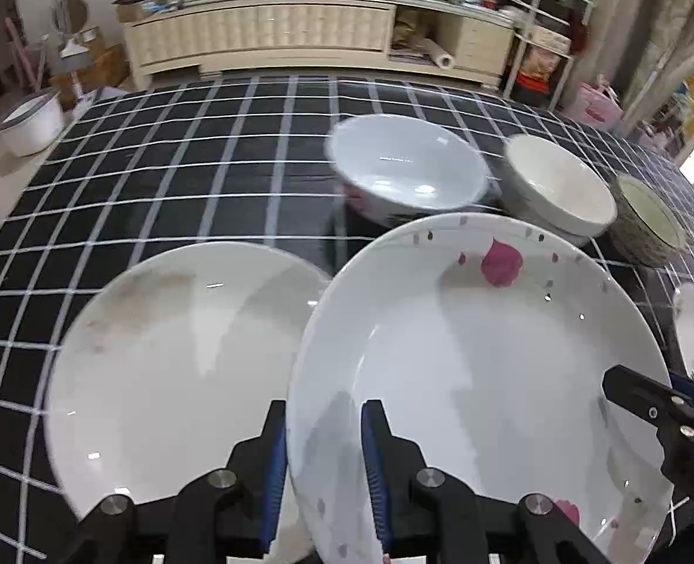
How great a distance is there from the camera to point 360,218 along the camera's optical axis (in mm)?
270

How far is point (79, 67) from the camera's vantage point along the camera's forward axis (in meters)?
0.980

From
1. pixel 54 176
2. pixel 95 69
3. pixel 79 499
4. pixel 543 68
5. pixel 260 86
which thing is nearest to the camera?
pixel 79 499

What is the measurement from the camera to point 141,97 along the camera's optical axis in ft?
1.265

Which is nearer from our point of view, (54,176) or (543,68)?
(54,176)

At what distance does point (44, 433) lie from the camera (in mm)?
146

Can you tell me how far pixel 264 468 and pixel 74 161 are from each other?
0.402 metres

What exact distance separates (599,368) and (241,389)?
0.183 m

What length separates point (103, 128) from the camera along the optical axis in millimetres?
339

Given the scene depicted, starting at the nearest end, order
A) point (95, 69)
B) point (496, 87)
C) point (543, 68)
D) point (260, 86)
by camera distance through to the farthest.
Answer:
point (260, 86) → point (95, 69) → point (543, 68) → point (496, 87)

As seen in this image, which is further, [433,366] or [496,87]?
[496,87]

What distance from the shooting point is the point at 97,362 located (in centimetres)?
16.1

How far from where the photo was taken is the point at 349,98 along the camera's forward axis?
1.286 feet

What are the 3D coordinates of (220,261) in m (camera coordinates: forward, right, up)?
(0.192, -0.070, 0.012)

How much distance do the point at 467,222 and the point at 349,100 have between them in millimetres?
309

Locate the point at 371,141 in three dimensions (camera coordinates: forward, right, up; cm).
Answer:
(26.5, 2.0, 10.9)

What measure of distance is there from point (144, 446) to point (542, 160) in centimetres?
37.4

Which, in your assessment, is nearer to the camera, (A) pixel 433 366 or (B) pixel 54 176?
(A) pixel 433 366

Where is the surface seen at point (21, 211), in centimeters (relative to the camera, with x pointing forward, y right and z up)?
(25.1, -33.0, 8.3)

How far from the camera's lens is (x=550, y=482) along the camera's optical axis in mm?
120

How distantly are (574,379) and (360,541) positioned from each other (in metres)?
0.123

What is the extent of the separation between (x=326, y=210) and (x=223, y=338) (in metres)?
0.133

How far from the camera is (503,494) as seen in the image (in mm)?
119
